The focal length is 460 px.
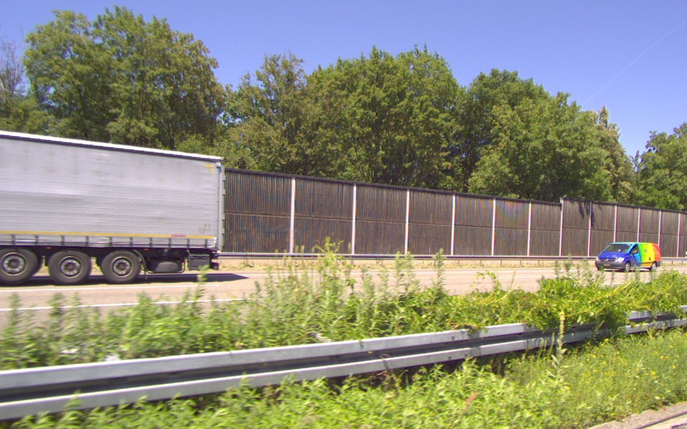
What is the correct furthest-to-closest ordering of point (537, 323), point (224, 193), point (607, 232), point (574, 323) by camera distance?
point (607, 232) → point (224, 193) → point (574, 323) → point (537, 323)

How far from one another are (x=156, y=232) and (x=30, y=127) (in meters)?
33.4

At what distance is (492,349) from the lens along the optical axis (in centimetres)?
474

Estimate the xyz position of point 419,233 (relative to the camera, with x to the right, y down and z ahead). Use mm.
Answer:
(5075, 1186, 30210)

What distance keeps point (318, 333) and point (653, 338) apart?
4.11 meters

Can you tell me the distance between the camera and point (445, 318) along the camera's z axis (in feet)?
14.9

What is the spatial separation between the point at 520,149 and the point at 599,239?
1201 cm

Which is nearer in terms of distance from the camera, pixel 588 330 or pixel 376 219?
pixel 588 330

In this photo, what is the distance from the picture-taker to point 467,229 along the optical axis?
106 feet

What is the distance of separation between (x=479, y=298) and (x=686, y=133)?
61.1 m

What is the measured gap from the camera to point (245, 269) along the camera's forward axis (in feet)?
64.7

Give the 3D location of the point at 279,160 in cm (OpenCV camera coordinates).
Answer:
(-357, -292, 2611)

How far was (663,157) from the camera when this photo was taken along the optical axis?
4986cm

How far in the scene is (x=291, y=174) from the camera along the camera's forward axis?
25694 mm

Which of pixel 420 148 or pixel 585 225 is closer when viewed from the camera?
pixel 420 148

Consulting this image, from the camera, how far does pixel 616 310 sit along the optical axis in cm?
560

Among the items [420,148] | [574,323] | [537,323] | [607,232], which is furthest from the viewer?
[607,232]

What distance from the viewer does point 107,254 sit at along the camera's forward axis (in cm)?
1400

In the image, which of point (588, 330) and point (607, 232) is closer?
point (588, 330)

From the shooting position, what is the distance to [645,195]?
4859 centimetres

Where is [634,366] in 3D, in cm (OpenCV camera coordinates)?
(298, 149, 449)

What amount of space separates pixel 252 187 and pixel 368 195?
13.2 m

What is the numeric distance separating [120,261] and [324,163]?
16517 mm
